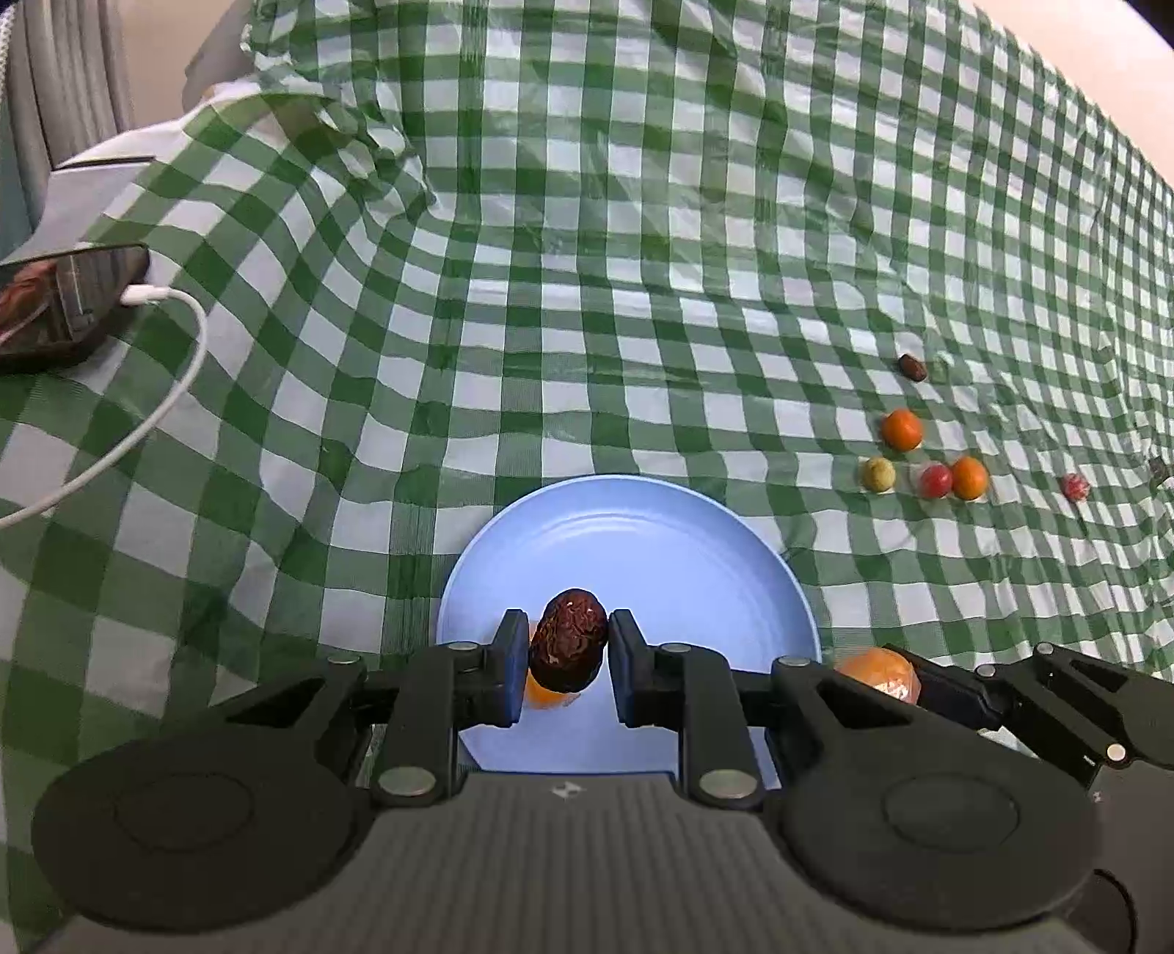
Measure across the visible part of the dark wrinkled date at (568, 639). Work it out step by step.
True size ≈ 2.8 cm
Endpoints: (557, 691), (580, 589)
Size in pixels = √((580 - 557)² + (691 - 589)²) = 105 px
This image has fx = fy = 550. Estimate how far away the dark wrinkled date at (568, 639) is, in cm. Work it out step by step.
Depth = focal length · true size / size in pixels = 550 · 2.8 / 105 = 14.7 cm
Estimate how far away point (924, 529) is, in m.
0.354
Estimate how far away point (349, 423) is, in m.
0.306
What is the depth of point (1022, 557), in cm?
35.2
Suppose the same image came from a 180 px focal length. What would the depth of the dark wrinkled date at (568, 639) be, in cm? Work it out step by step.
Depth = focal length · true size / size in pixels = 180 · 2.8 / 105 = 4.8 cm
